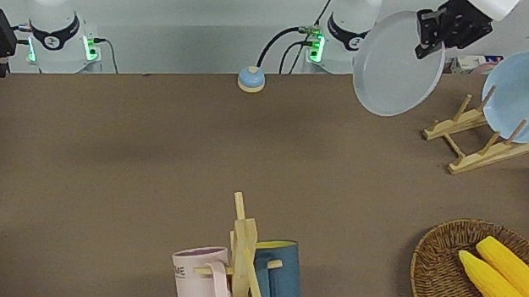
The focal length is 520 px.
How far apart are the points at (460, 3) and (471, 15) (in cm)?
2.3
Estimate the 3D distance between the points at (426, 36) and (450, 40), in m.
0.051
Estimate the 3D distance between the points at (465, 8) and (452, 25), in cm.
4.5
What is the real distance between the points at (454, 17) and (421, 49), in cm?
9.0
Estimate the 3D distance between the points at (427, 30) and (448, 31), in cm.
3.2
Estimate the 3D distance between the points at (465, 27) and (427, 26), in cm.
6.0
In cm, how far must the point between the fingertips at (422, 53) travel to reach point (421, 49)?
2.6
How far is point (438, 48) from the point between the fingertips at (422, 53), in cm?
3.4
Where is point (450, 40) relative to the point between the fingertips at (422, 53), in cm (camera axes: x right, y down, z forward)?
2.5, -1.1, -5.1
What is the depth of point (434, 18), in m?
0.791
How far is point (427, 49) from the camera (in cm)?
86.0
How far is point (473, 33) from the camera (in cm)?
83.0
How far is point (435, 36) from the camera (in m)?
0.830
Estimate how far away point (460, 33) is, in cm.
81.4
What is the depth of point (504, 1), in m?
0.671
